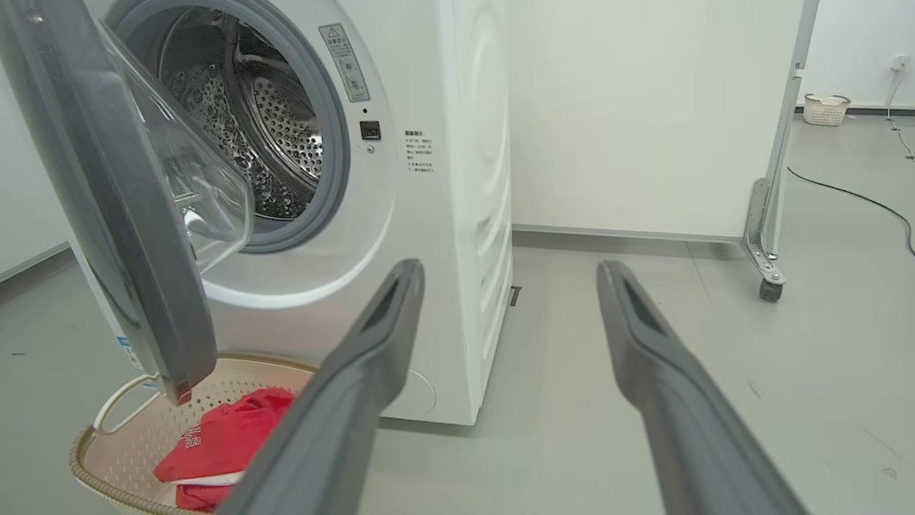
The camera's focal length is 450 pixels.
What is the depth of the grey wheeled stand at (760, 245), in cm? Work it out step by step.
Physical size ~ 25.7 cm
Edges: (752, 190), (769, 302)
Apparent size = sqrt((769 - 752)**2 + (302 - 190)**2) = 113 px
Depth = focal length * physical size / apparent size = 450 * 25.7 / 113 = 102.3 cm
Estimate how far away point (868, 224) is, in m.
1.314
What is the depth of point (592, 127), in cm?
102.6
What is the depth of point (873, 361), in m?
0.778
